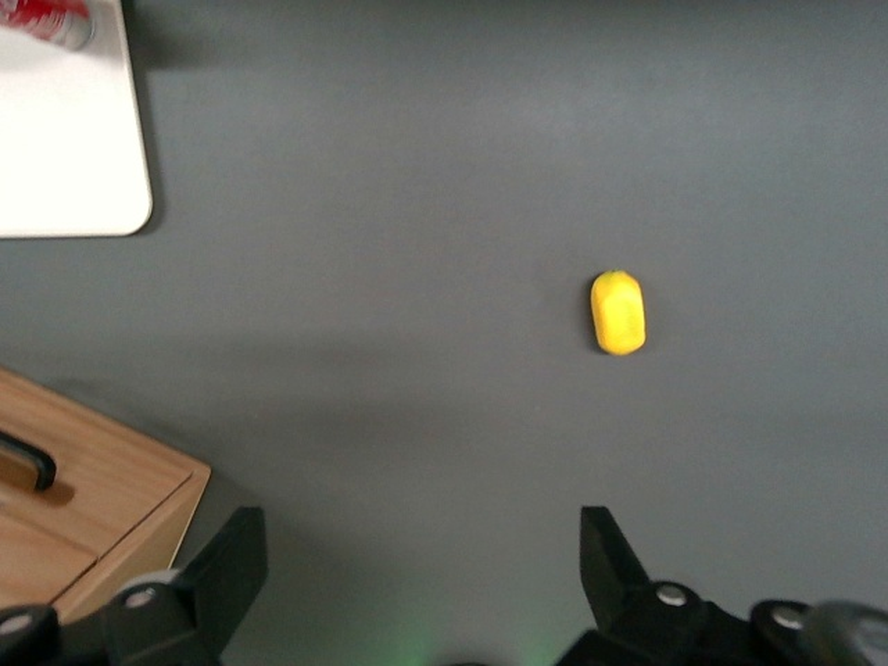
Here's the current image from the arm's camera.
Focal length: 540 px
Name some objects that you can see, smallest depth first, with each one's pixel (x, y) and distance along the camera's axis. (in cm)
yellow oblong object: [616, 300], 49.4 cm
wooden drawer box: [120, 505], 49.4 cm
white board: [72, 163], 52.0 cm

